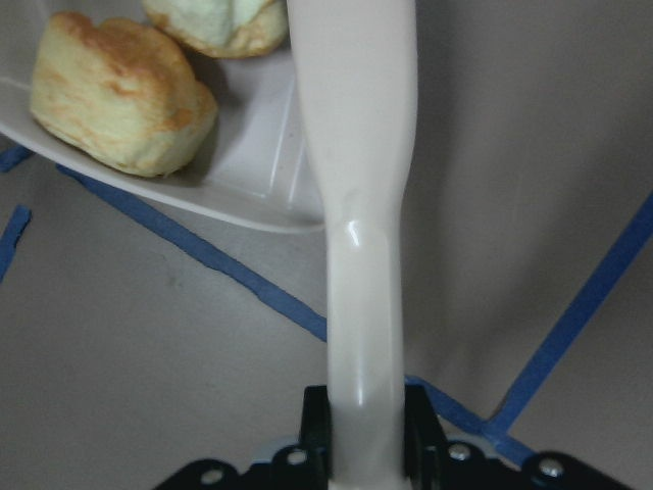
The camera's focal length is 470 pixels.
**Question:** From the camera, how far is pixel (153, 206)? Report lengths in centimeters.
**Answer:** About 22.4 cm from the camera.

**Question:** From the camera, how far is pixel (508, 64)? Report lengths in centimeters.
**Answer:** About 19.5 cm from the camera.

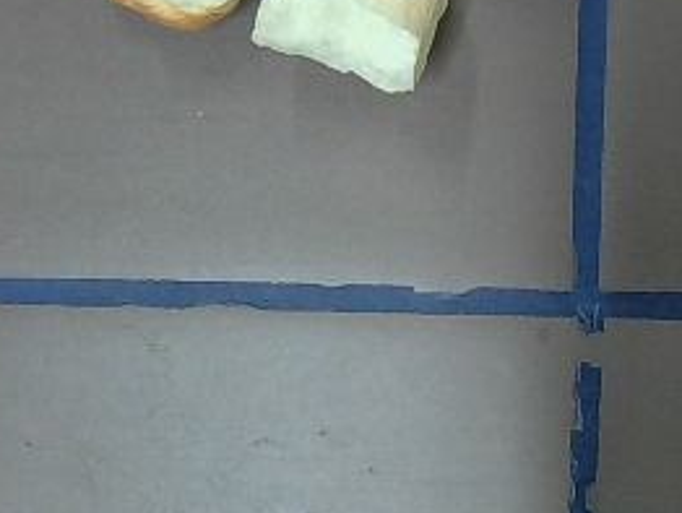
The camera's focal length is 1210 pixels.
**Question:** From the camera, how far is pixel (282, 144)? Report lengths in centimeters.
**Answer:** About 43.9 cm from the camera.

**Question:** From the camera, how far is pixel (298, 443)? Report lengths in centimeters.
**Answer:** About 44.8 cm from the camera.

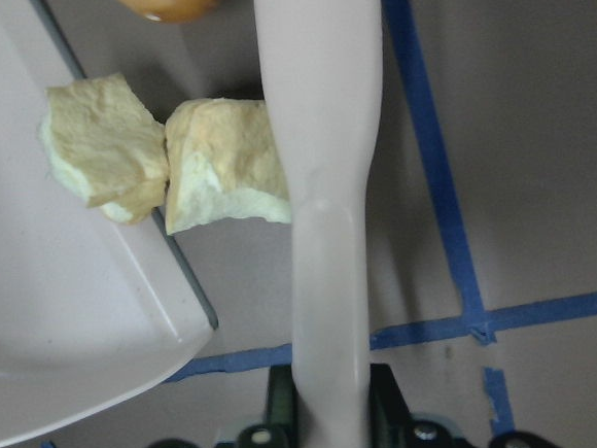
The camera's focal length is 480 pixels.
**Question:** From the camera, how far is pixel (170, 173)? Report lengths in centimeters.
**Answer:** About 18.7 cm from the camera.

**Question:** From the camera, how far is pixel (538, 38)? Report lengths in centimeters.
**Answer:** About 18.1 cm from the camera.

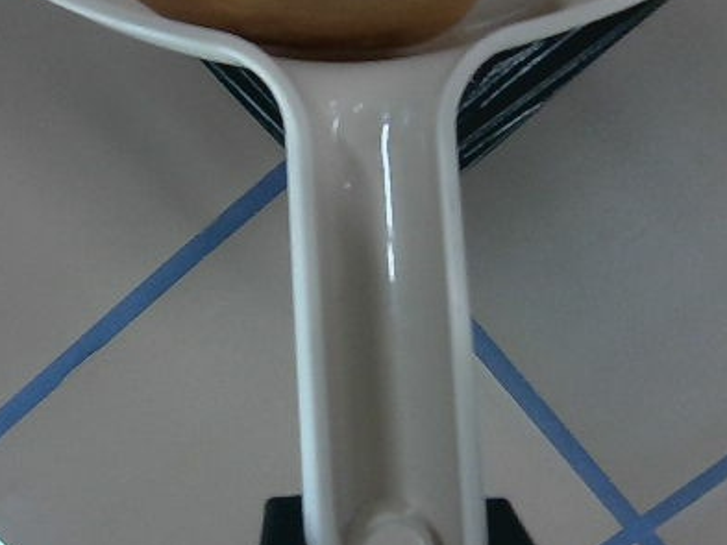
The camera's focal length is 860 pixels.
**Question:** From the camera, how far is pixel (367, 209)? Report lengths in centimeters.
**Answer:** About 15.8 cm from the camera.

**Question:** From the camera, how far is pixel (276, 163)? Report lengths in centimeters.
**Answer:** About 36.1 cm from the camera.

